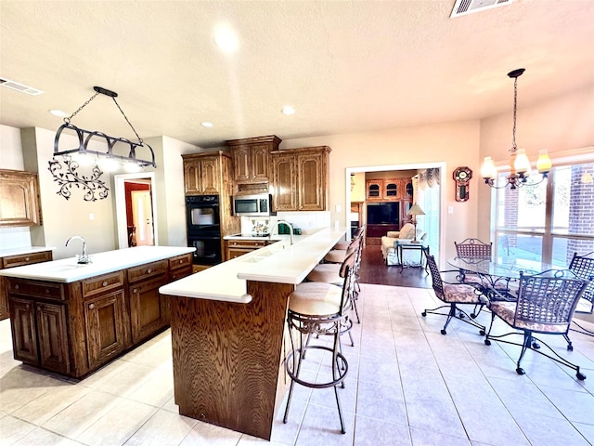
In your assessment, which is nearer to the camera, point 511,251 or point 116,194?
point 511,251

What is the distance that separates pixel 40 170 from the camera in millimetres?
3773

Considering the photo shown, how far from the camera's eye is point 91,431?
5.07ft

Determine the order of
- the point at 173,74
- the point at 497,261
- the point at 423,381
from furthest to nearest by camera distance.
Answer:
the point at 497,261, the point at 173,74, the point at 423,381

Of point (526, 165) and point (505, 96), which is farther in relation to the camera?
point (505, 96)

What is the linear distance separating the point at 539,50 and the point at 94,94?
14.2 ft

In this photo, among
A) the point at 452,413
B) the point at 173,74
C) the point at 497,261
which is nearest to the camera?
the point at 452,413

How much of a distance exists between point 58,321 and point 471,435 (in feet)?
9.83

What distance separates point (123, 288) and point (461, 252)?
4.04m

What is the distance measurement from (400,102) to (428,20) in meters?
1.41

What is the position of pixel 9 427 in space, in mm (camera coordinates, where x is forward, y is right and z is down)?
(1586, -1830, 1304)

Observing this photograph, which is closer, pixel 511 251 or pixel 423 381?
pixel 423 381

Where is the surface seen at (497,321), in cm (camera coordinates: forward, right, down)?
(294, 236, 117)

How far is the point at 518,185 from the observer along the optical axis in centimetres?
284

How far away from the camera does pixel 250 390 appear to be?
1503 mm

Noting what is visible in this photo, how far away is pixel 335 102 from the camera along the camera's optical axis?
307cm

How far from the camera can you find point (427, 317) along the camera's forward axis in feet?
9.93

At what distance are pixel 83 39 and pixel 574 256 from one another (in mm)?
4974

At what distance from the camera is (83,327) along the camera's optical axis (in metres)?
1.97

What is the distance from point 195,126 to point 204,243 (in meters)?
2.05

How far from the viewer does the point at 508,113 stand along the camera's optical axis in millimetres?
3447

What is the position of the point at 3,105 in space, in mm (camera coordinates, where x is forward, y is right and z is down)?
(2977, -3513, -1404)

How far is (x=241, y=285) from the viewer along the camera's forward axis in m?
1.61
